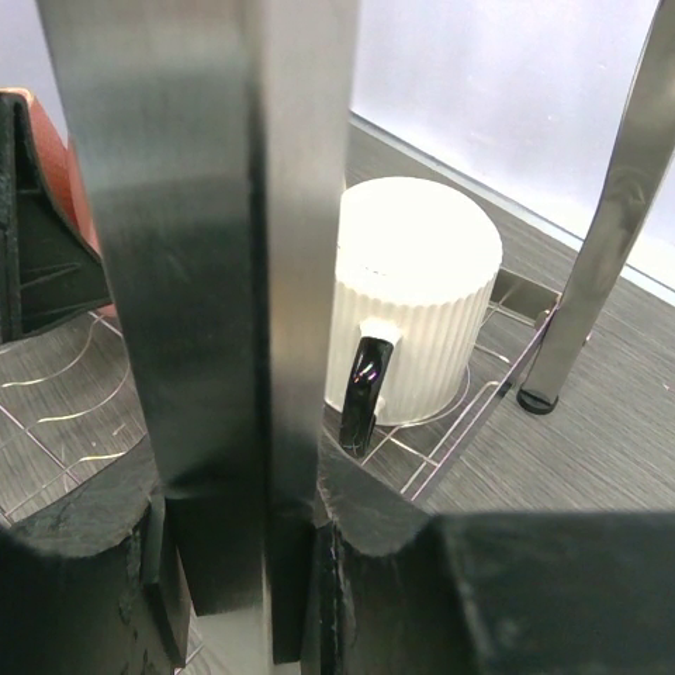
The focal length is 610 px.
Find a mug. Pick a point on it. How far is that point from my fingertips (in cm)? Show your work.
Where the fingertips would meet: pixel (241, 419), depth ≈ 14.9 cm
Mug: pixel (421, 242), depth ≈ 26.7 cm
Forward = object depth - fingertip depth = 26.7 - 14.9 = 11.8 cm
Right of the fingertips ≈ 7.6 cm
Down from the fingertips ≈ -6.3 cm
Distance = √(forward² + right² + down²) = √(11.8² + 7.6² + (-6.3)²) = 15.4 cm
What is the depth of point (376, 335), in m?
0.263
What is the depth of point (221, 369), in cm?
6.6
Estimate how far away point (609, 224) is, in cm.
24.8
